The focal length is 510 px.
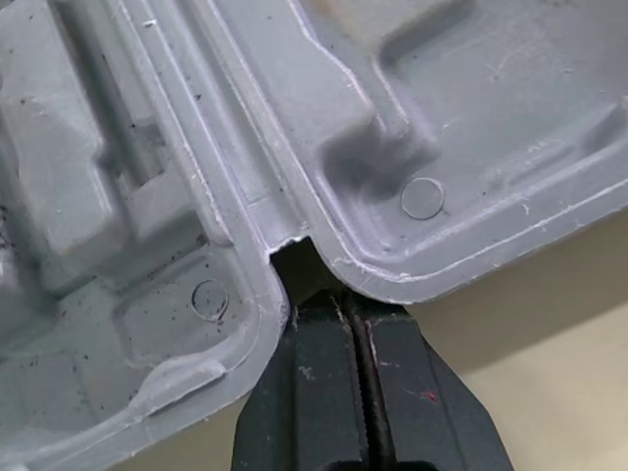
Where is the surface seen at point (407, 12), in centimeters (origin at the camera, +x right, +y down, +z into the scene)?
(1.8, -4.4, 10.3)

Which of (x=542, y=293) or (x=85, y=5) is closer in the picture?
(x=542, y=293)

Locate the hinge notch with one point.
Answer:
(298,267)

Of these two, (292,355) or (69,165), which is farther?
(69,165)

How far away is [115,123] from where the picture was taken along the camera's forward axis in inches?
4.25

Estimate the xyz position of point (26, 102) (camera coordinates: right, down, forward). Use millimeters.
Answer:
(-63, -29, 110)

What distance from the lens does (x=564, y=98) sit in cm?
9.4

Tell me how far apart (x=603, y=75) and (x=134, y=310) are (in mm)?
100

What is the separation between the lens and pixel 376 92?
0.326ft

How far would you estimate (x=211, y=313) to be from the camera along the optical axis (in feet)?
0.331

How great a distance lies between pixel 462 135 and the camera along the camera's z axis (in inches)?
3.77

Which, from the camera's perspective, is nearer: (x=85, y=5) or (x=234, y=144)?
(x=234, y=144)

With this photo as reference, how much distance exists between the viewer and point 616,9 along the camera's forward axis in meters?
0.097

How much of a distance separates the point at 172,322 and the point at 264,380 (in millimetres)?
38

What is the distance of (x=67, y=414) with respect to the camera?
102mm

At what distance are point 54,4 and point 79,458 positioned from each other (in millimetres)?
100

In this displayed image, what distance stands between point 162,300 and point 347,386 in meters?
0.051

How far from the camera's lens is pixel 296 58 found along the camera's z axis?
99 mm
